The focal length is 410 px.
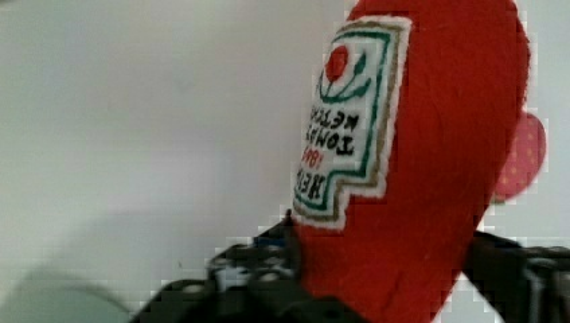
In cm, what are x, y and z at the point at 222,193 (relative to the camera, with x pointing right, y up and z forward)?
(-3.3, -1.7, 20.1)

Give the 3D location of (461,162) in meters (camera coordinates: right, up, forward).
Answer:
(0.049, -0.001, 0.120)

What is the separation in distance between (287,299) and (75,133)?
163mm

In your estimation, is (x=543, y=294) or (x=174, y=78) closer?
(x=543, y=294)

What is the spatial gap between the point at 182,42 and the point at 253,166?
0.074 metres

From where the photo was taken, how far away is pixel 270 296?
0.320 feet

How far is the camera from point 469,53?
0.115 meters

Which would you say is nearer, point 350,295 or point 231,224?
point 350,295

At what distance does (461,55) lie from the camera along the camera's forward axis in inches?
4.52

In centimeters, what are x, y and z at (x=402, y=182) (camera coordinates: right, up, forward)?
(3.3, -0.7, 12.1)

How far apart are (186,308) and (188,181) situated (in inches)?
4.54

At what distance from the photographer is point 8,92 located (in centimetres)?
20.8

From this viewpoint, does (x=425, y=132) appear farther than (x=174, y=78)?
No

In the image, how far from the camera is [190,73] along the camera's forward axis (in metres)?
0.209

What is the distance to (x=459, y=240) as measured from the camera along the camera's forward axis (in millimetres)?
132

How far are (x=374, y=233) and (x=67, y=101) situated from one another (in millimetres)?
169

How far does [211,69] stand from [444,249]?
0.456ft

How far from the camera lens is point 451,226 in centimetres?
12.9

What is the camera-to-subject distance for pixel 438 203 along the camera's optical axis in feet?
0.409

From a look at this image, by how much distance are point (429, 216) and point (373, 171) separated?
0.076 ft

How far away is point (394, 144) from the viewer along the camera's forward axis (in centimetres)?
11.8
